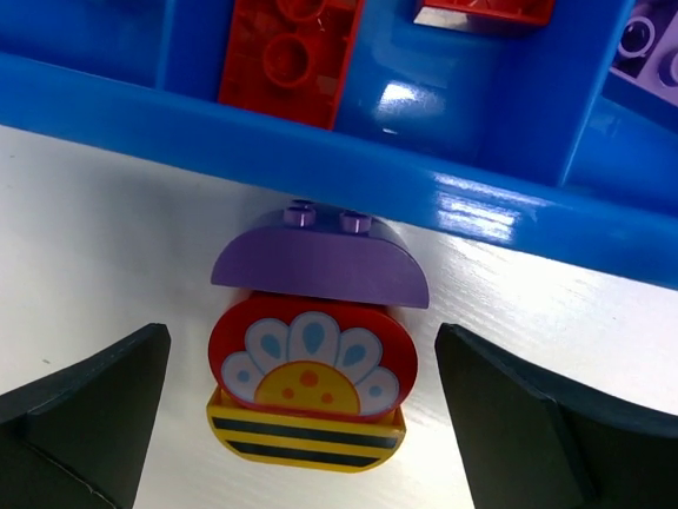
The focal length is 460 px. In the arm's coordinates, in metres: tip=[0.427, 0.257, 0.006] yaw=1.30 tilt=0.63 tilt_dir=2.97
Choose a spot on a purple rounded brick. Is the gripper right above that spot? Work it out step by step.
Purple rounded brick: at (323, 262)
Spot straight below the gripper: (301, 332)
Gap right in the picture ≈ 0.007 m
Gap up in the picture ≈ 0.026 m
Picture right, in the arm's axes = (cos(yaw), sin(yaw)) = (cos(1.30), sin(1.30)) = (0.267, 0.964)
Picture up, in the arm's axes = (-sin(yaw), cos(yaw)) = (-0.964, 0.267)
Move = gap right × picture right + gap up × picture up = 0.007 × (0.267, 0.964) + 0.026 × (-0.964, 0.267) = (-0.023, 0.014) m
Target = tip + move = (0.427, 0.257) + (-0.023, 0.014) = (0.404, 0.271) m
Distance to move = √((-0.023)² + 0.014²) = 0.027 m
Lined up (within 0.02 m)? 0.027 ≥ 0.02, so no
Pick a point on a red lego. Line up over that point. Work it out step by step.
Red lego: at (294, 26)
Spot straight below the gripper: (301, 332)
Gap right in the picture ≈ 0.001 m
Gap up in the picture ≈ 0.087 m
Picture right, in the arm's axes = (cos(yaw), sin(yaw)) = (cos(1.30), sin(1.30)) = (0.267, 0.964)
Picture up, in the arm's axes = (-sin(yaw), cos(yaw)) = (-0.964, 0.267)
Move = gap right × picture right + gap up × picture up = 0.001 × (0.267, 0.964) + 0.087 × (-0.964, 0.267) = (-0.084, 0.024) m
Target = tip + move = (0.427, 0.257) + (-0.084, 0.024) = (0.343, 0.281) m
Distance to move = √((-0.084)² + 0.024²) = 0.087 m
Lined up already (within 0.02 m)? 0.087 ≥ 0.02, so no
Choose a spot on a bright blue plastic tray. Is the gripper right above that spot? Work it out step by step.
Bright blue plastic tray: at (491, 140)
Spot straight below the gripper: (301, 332)
Gap right in the picture ≈ 0.055 m
Gap up in the picture ≈ 0.059 m
Picture right, in the arm's axes = (cos(yaw), sin(yaw)) = (cos(1.30), sin(1.30)) = (0.267, 0.964)
Picture up, in the arm's axes = (-sin(yaw), cos(yaw)) = (-0.964, 0.267)
Move = gap right × picture right + gap up × picture up = 0.055 × (0.267, 0.964) + 0.059 × (-0.964, 0.267) = (-0.042, 0.069) m
Target = tip + move = (0.427, 0.257) + (-0.042, 0.069) = (0.385, 0.326) m
Distance to move = √((-0.042)² + 0.069²) = 0.081 m
Lined up (within 0.02 m)? 0.081 ≥ 0.02, so no
